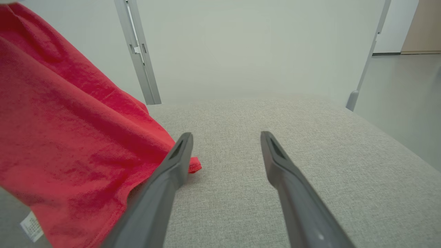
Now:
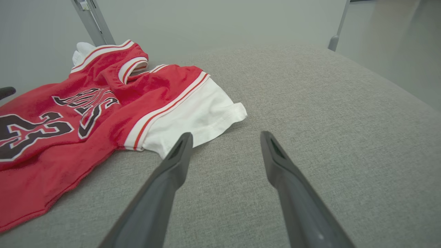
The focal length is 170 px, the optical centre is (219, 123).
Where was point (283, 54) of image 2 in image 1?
[303, 111]
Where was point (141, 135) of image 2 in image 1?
hidden
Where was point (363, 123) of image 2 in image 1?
[376, 190]
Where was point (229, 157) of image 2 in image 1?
[250, 207]
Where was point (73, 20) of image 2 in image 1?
[126, 61]
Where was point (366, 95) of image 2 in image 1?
[381, 162]
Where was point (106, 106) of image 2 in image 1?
hidden
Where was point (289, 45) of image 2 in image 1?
[309, 103]
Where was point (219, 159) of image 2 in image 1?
[241, 208]
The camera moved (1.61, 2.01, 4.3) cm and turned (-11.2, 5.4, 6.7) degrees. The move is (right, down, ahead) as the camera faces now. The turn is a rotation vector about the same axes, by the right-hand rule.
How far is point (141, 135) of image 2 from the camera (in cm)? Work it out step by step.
Match in image 1: hidden, so can't triangulate
Depth ≈ 18.9 cm
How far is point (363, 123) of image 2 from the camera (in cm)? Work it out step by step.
Match in image 1: (376, 190)
Lens distortion: too large to triangulate
Depth ≈ 20.3 cm
